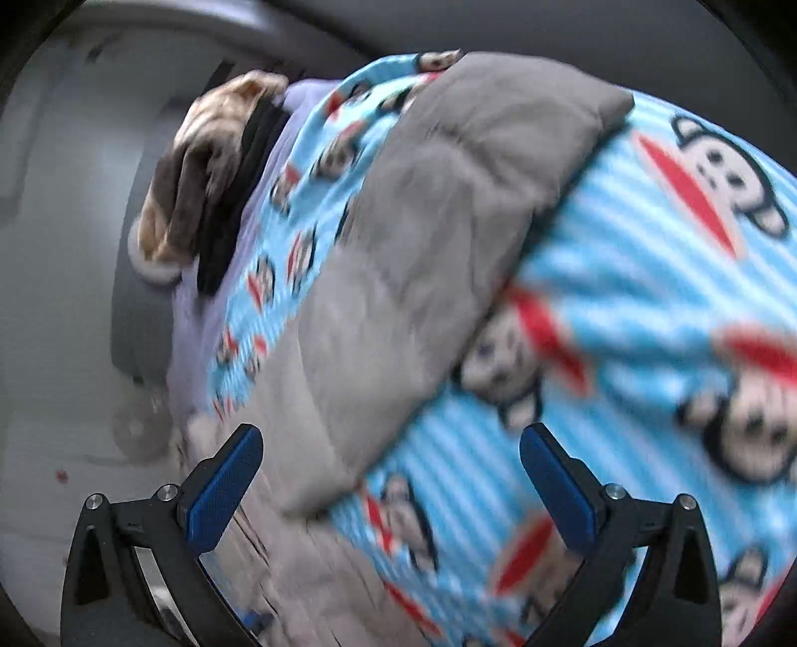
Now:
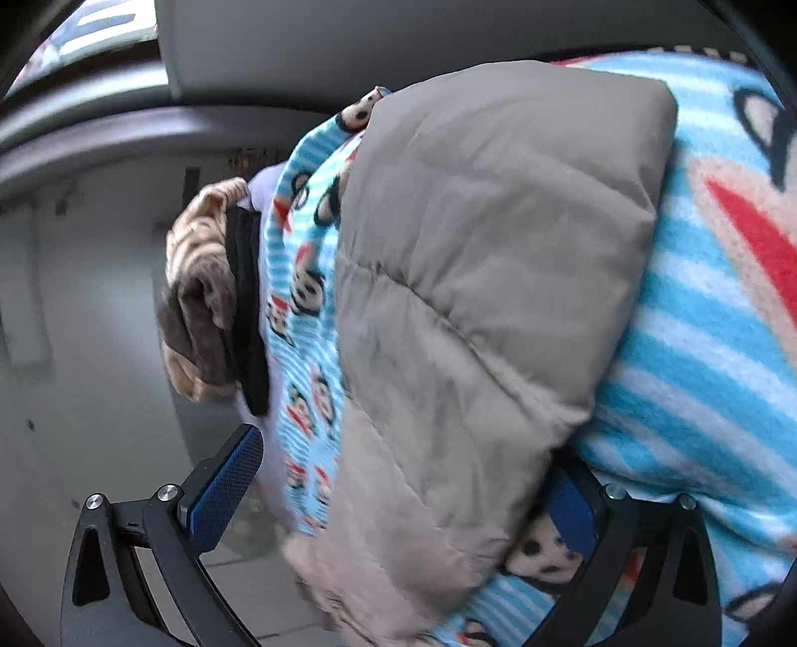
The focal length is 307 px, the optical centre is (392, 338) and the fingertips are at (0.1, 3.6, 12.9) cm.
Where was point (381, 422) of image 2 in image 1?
[379, 240]
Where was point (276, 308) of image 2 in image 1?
[286, 180]
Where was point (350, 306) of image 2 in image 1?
[395, 156]
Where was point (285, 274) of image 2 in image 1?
[312, 151]
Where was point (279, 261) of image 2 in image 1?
[312, 139]
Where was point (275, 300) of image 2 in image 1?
[289, 172]
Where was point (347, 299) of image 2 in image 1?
[394, 150]
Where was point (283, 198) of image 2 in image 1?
[341, 95]
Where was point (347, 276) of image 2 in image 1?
[398, 137]
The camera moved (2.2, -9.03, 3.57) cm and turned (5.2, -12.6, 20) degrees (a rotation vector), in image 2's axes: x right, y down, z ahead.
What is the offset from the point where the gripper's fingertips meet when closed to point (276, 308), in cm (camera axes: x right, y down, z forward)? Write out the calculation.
Match in image 1: (286, 180)
Lens distortion: too large to triangulate
Depth by eye ≈ 32.6 cm
Right of the camera ≈ -13.0 cm
Down from the camera ≈ -3.4 cm
From the fingertips = (right, down, depth) - fingertips = (-13.0, -3.4, 32.6) - (0.1, 3.6, 12.9) = (-13.1, -7.0, 19.7) cm
Between the fingers? no
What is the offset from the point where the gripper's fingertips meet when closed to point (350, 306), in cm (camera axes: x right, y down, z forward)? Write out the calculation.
Match in image 1: (395, 156)
Lens distortion: too large to triangulate
Depth by eye ≈ 15.6 cm
Right of the camera = (x - centre x) * depth / focal length = (350 - 392) * 15.6 / 307 = -2.1 cm
Down from the camera = (y - centre y) * depth / focal length = (306 - 338) * 15.6 / 307 = -1.6 cm
From the fingertips = (right, down, depth) - fingertips = (-2.1, -1.6, 15.6) - (0.1, 3.6, 12.9) = (-2.2, -5.2, 2.7) cm
Between the fingers? no
